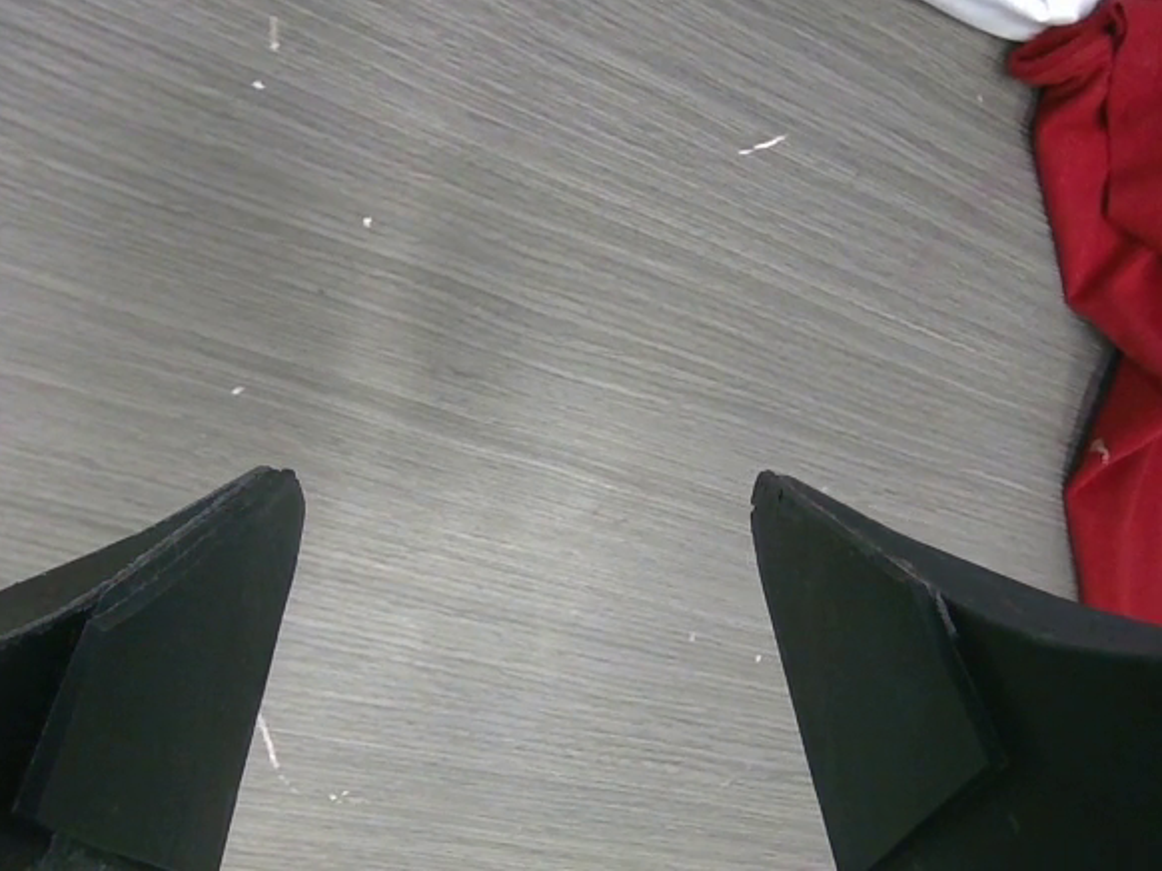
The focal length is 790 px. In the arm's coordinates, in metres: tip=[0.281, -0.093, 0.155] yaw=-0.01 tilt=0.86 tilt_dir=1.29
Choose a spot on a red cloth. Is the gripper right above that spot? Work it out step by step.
Red cloth: at (1107, 70)
Where the gripper would land: (411, 425)
Error right in the picture ≈ 0.283 m
Error up in the picture ≈ 0.145 m
Picture right, in the arm's axes = (cos(yaw), sin(yaw)) = (cos(-0.01), sin(-0.01)) = (1.000, -0.010)
Picture up, in the arm's axes = (-sin(yaw), cos(yaw)) = (0.010, 1.000)
Move = error right * picture right + error up * picture up = 0.283 * (1.000, -0.010) + 0.145 * (0.010, 1.000) = (0.284, 0.142) m
Target = tip + move = (0.281, -0.093) + (0.284, 0.142) = (0.565, 0.049) m
Distance to move = sqrt(0.284^2 + 0.142^2) = 0.318 m
Lined up (within 0.02 m)? 0.318 >= 0.02, so no
